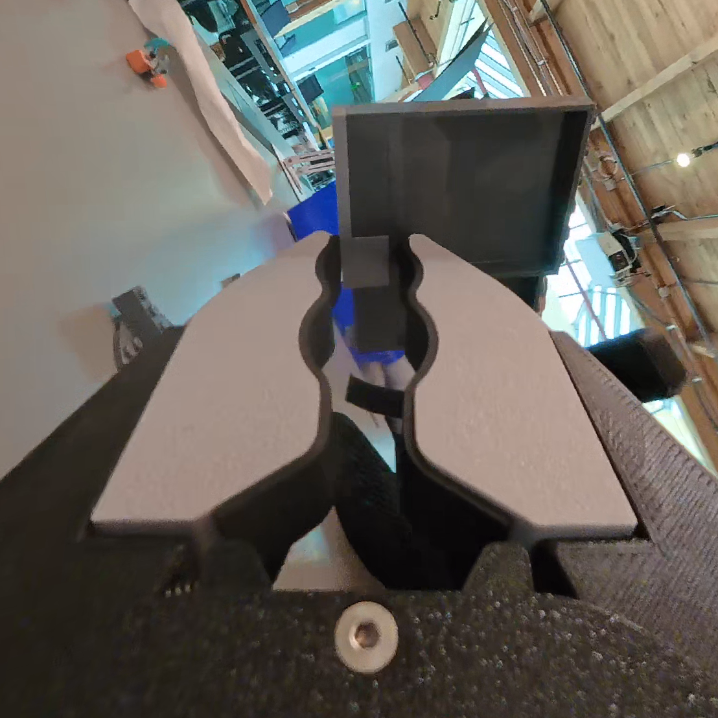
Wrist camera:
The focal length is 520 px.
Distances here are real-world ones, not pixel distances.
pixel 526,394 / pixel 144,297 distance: 17.9 centimeters
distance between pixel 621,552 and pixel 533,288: 10.5 centimeters
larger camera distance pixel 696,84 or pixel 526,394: pixel 696,84
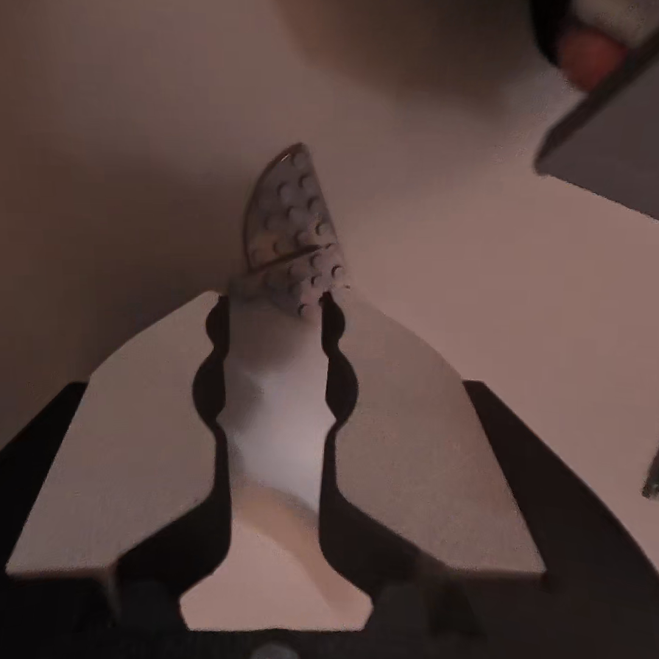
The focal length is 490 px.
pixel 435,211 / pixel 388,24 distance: 6.5 centimeters
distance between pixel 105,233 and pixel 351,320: 9.1 centimeters
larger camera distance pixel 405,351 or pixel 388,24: pixel 388,24
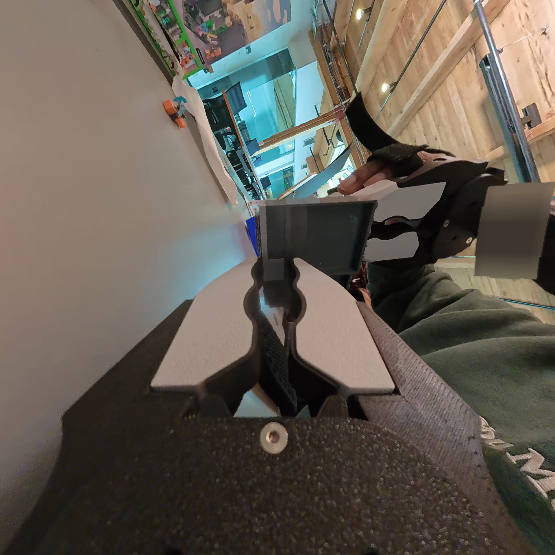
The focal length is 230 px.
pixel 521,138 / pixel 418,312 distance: 279.5 centimeters
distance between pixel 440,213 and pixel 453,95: 413.1 centimeters
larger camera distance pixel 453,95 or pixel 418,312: pixel 453,95
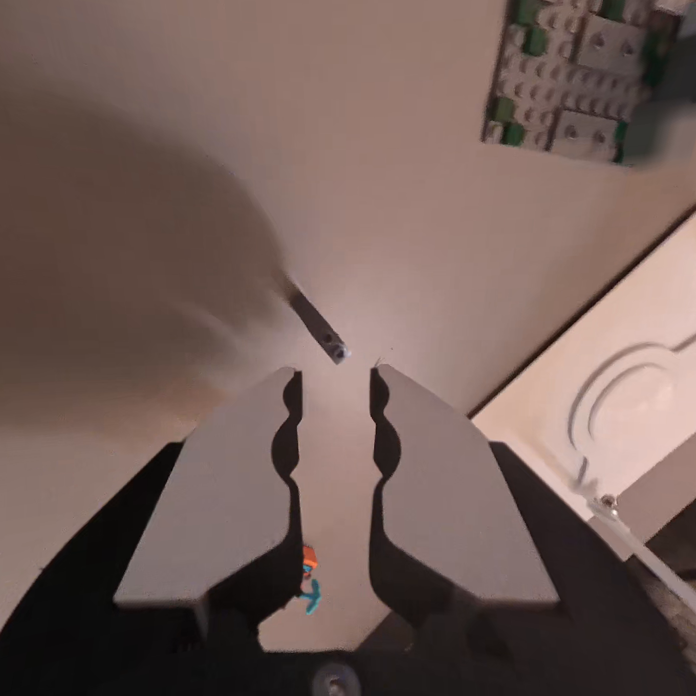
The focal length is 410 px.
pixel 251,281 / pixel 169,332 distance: 4.3 centimeters
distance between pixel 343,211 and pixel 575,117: 11.2 centimeters
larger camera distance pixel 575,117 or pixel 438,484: pixel 575,117
